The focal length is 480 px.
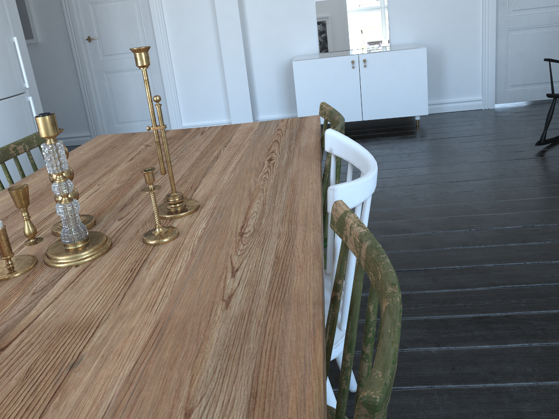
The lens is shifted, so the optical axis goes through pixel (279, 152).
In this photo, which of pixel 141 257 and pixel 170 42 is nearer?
pixel 141 257

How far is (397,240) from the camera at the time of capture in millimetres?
2430

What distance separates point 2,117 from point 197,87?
218cm

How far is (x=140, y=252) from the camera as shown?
101 centimetres

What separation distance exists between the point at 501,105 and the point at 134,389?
16.8ft

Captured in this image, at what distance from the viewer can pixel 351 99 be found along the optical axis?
4.45 meters

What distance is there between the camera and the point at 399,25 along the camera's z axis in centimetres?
477

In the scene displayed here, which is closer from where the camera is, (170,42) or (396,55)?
(396,55)

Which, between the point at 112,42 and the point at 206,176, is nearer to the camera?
the point at 206,176

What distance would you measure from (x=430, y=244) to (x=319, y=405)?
1.93 m

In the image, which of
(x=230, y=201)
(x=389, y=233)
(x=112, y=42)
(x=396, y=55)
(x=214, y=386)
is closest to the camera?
(x=214, y=386)

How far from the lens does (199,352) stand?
26.7 inches

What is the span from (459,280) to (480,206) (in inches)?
31.2

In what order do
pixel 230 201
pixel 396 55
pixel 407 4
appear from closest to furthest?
pixel 230 201
pixel 396 55
pixel 407 4

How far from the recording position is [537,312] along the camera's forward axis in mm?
1779

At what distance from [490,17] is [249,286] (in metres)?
4.63

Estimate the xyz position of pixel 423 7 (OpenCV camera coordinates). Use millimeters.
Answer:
(1408, -1413, 4704)

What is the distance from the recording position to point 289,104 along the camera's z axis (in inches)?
200

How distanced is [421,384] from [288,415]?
1.13 metres

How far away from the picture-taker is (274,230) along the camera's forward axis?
1030mm

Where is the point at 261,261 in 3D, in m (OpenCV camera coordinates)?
(-0.03, 0.21, 0.91)

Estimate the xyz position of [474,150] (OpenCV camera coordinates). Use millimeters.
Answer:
(1487, -10, 3663)

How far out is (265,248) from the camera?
956 mm
